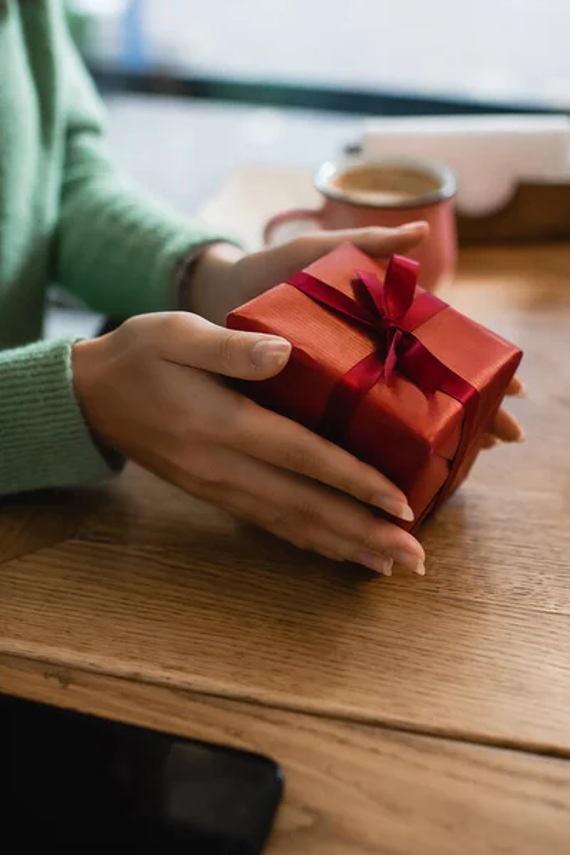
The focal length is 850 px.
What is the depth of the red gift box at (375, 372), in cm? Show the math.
Endpoints: (236, 307), (458, 488)
Physical span ≈ 15.7 cm
Span in pixels = √((458 − 236)² + (488 − 307)²) = 286 px
Depth = focal length × physical span ÷ span in pixels = 850 × 15.7 ÷ 286 = 46.7 cm
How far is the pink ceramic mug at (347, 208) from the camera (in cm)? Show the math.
Endpoints: (270, 218), (452, 272)
Physical span ≈ 16.9 cm
Span in pixels = √((452 − 270)² + (272 − 218)²) = 190 px
Depth = focal length × physical span ÷ span in pixels = 850 × 16.9 ÷ 190 = 75.6 cm
